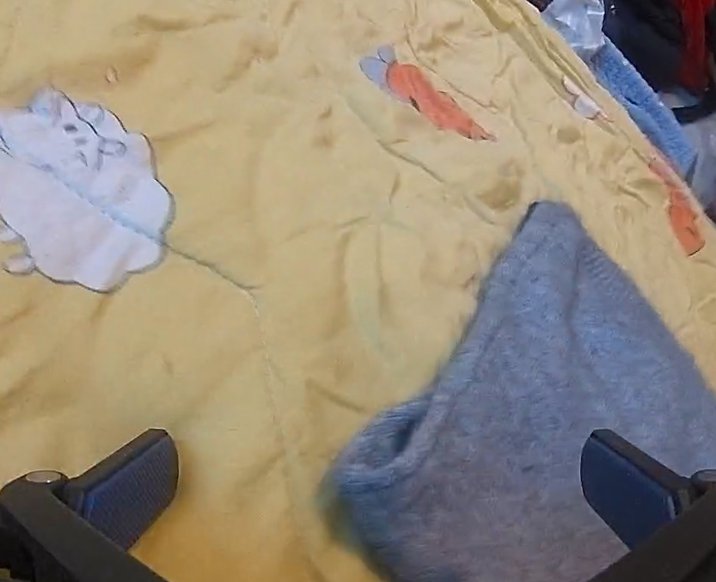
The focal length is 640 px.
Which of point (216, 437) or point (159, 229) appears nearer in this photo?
point (216, 437)

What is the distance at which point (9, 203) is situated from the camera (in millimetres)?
154

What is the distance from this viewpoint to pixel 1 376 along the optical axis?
0.13m

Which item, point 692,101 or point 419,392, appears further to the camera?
point 692,101

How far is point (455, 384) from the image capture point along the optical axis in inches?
8.51

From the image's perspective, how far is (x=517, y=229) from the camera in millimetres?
323

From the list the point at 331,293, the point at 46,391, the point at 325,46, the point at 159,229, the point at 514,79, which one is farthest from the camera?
the point at 514,79

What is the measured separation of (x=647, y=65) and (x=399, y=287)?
166.8 cm

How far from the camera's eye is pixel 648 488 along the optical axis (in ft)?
0.34

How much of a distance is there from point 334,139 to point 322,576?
7.03 inches

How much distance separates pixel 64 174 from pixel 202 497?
99 mm

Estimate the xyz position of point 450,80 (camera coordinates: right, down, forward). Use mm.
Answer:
(61, -139, 407)

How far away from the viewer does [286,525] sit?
0.507 feet

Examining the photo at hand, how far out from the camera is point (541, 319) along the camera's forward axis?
0.27m

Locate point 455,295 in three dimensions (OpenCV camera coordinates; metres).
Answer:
(0.039, 0.002, 0.259)

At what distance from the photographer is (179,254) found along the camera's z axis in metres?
0.18

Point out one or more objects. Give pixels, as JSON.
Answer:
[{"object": "sweater", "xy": [560, 399]}]

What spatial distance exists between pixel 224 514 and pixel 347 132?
0.18 m
